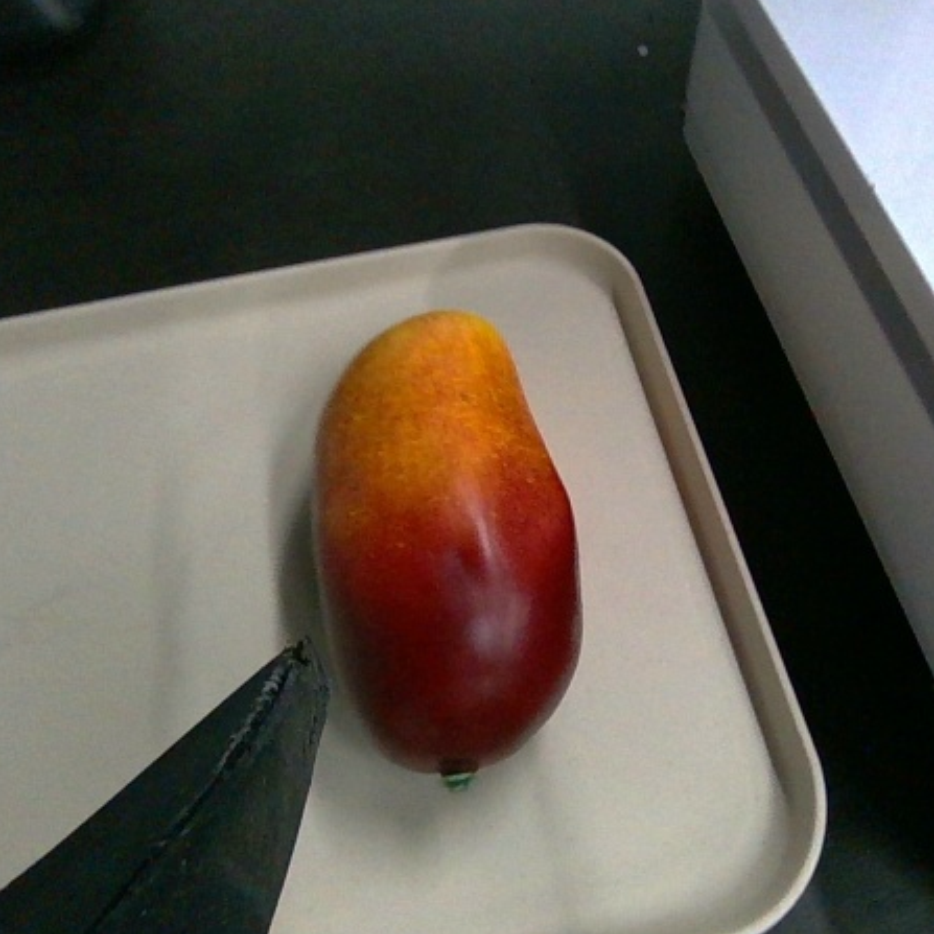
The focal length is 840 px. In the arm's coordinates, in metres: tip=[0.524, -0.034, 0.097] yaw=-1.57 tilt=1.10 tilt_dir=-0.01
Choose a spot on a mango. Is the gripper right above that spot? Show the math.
Mango: pixel (444, 544)
Spot straight below the gripper: (626, 831)
Error right in the image: about -0.038 m
Error up in the image: about 0.049 m
Image right, in the arm's axes = (cos(yaw), sin(yaw)) = (cos(-1.57), sin(-1.57)) = (0.001, -1.000)
Image up, in the arm's axes = (-sin(yaw), cos(yaw)) = (1.000, 0.001)
Move = error right * image right + error up * image up = -0.038 * (0.001, -1.000) + 0.049 * (1.000, 0.001) = (0.049, 0.038) m
New position = tip + move = (0.524, -0.034) + (0.049, 0.038) = (0.573, 0.004) m
Length of the move = sqrt(0.049^2 + 0.038^2) = 0.062 m
Lined up (within 0.02 m)? 0.062 >= 0.02, so no
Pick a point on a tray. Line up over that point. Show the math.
Tray: pixel (84, 519)
Spot straight below the gripper: (626, 831)
Error right in the image: about -0.152 m
Error up in the image: about 0.087 m
Image right, in the arm's axes = (cos(yaw), sin(yaw)) = (cos(-1.57), sin(-1.57)) = (0.001, -1.000)
Image up, in the arm's axes = (-sin(yaw), cos(yaw)) = (1.000, 0.001)
Move = error right * image right + error up * image up = -0.152 * (0.001, -1.000) + 0.087 * (1.000, 0.001) = (0.087, 0.152) m
New position = tip + move = (0.524, -0.034) + (0.087, 0.152) = (0.611, 0.118) m
Length of the move = sqrt(0.087^2 + 0.152^2) = 0.175 m
Already lined up (within 0.02 m)? 0.175 >= 0.02, so no
